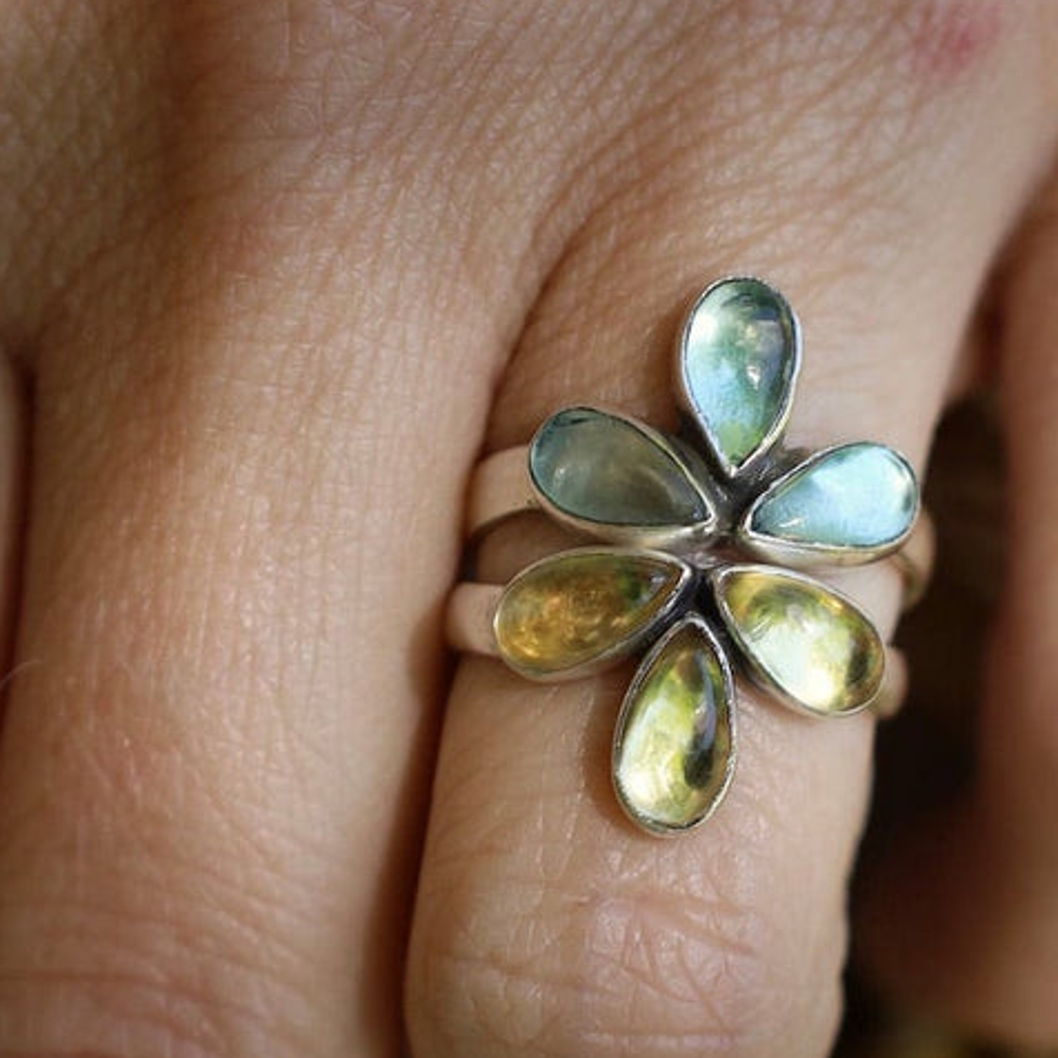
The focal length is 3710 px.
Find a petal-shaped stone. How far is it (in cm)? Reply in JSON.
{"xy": [674, 732], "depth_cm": 14.6}
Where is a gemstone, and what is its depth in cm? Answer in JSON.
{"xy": [739, 367], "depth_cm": 14.7}
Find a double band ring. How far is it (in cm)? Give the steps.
Pixel: (699, 559)
Opposite edges: (616, 799), (794, 314)
Apparent span = √((794 - 616)² + (799 - 314)²) = 517 px
True span ≈ 2.0 cm
Depth = focal length × true span / apparent span = 3710 × 2.0 / 517 = 14.4 cm
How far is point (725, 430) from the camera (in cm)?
14.6
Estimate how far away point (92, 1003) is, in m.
0.149
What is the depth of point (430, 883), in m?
0.148
